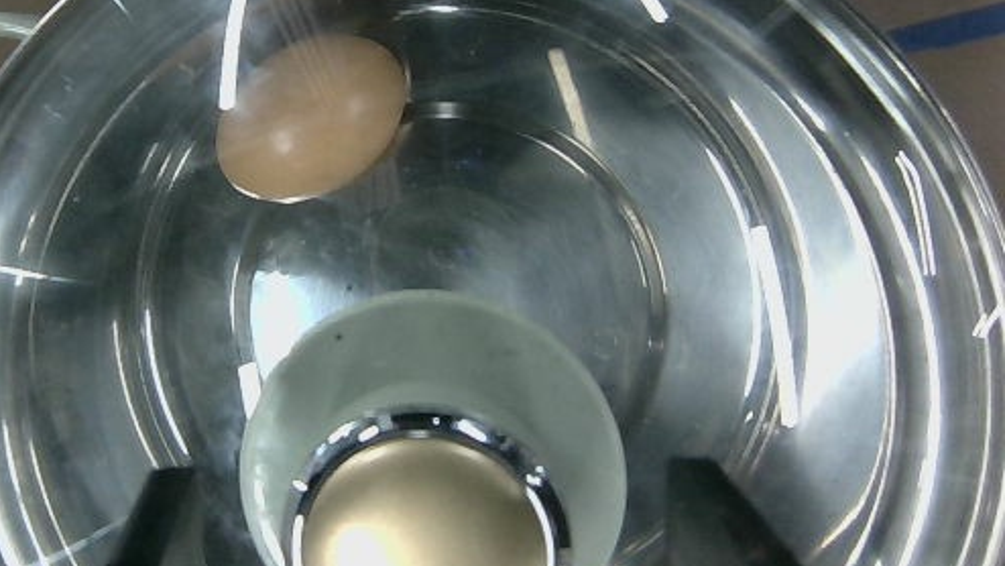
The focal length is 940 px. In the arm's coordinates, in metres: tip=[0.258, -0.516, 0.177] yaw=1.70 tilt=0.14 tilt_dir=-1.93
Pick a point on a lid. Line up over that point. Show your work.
Lid: at (627, 135)
Spot straight below the gripper: (429, 504)
Gap right in the picture ≈ 0.050 m
Gap up in the picture ≈ 0.061 m
Picture right, in the arm's axes = (cos(yaw), sin(yaw)) = (cos(1.70), sin(1.70)) = (-0.129, 0.992)
Picture up, in the arm's axes = (-sin(yaw), cos(yaw)) = (-0.992, -0.129)
Move = gap right × picture right + gap up × picture up = 0.050 × (-0.129, 0.992) + 0.061 × (-0.992, -0.129) = (-0.067, 0.042) m
New position = tip + move = (0.258, -0.516) + (-0.067, 0.042) = (0.191, -0.474) m
Distance to move = √((-0.067)² + 0.042²) = 0.079 m
Lined up before the move (within 0.02 m)? 0.079 ≥ 0.02, so no
